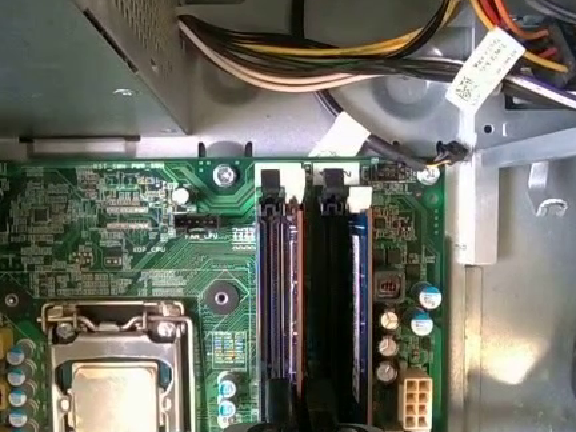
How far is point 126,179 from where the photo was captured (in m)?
0.183

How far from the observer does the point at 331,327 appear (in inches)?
6.44

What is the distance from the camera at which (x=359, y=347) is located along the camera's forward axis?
166 mm

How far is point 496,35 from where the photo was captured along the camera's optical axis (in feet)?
0.526

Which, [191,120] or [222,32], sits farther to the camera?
[191,120]

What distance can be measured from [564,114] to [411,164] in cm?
6.0

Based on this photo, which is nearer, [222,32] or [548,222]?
[222,32]

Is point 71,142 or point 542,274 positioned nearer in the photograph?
point 71,142

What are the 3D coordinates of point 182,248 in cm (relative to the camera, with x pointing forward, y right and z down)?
(18.4, -3.8, 1.2)

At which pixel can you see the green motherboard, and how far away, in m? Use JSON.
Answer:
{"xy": [138, 244], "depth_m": 0.183}

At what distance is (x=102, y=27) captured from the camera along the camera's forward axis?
0.253ft

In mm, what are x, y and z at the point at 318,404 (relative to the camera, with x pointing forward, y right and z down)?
(140, 8, 51)

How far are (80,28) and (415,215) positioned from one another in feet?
0.464

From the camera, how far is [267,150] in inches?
7.68

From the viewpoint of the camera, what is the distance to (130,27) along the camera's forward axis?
97 mm

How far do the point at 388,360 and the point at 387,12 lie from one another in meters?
0.125

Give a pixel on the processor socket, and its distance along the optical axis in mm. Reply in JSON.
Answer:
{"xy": [112, 398], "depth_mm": 179}

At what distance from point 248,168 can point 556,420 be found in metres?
0.161

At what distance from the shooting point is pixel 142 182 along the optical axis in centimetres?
18.3
